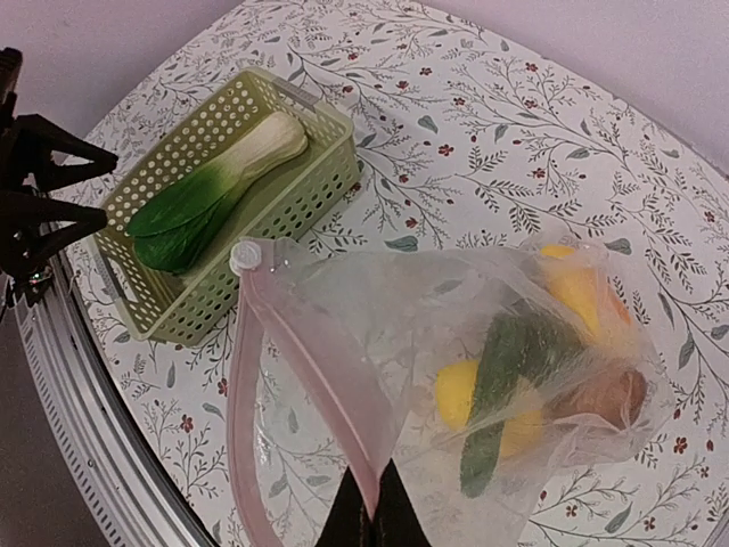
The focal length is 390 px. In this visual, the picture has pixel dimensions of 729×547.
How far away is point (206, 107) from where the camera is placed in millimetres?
423

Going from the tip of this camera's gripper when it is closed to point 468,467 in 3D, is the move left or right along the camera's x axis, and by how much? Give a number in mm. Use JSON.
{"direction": "right", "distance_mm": 71}

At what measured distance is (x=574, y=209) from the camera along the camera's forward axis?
36.2 centimetres

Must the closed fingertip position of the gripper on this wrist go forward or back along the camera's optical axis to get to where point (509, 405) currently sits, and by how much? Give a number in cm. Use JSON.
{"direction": "forward", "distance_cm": 15.8}

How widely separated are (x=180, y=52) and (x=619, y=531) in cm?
98.8

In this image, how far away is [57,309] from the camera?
0.462 meters

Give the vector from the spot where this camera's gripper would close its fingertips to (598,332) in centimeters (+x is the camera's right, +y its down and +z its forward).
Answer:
(17.8, -0.5, 16.7)

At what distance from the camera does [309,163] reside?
1.475 feet

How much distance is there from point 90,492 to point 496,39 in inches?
32.48

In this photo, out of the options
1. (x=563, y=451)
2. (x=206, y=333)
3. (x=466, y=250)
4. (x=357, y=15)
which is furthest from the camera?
(x=357, y=15)

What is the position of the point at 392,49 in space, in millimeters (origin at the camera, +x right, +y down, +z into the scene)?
(38, -322, 501)

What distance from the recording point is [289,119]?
411mm

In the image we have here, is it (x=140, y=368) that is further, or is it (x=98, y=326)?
(x=98, y=326)

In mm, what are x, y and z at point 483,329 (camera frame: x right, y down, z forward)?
(87, 43, 278)

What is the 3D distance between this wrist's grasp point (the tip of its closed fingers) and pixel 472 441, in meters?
0.182

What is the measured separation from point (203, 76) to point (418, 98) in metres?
0.390

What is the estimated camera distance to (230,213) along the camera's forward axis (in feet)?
1.429

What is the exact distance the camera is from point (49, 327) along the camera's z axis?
45.4 centimetres

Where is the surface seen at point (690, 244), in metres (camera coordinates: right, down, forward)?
(0.352, -0.029, 0.318)

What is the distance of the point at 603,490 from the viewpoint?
262 millimetres

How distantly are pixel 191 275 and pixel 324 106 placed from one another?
0.239 meters

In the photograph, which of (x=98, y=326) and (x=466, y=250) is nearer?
(x=466, y=250)

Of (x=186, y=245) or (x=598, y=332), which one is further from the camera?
(x=186, y=245)

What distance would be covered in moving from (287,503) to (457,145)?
413 mm

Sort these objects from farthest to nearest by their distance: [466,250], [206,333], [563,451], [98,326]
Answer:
[98,326] → [206,333] → [466,250] → [563,451]

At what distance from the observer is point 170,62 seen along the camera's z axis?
2.076 ft

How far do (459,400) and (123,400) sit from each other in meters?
0.385
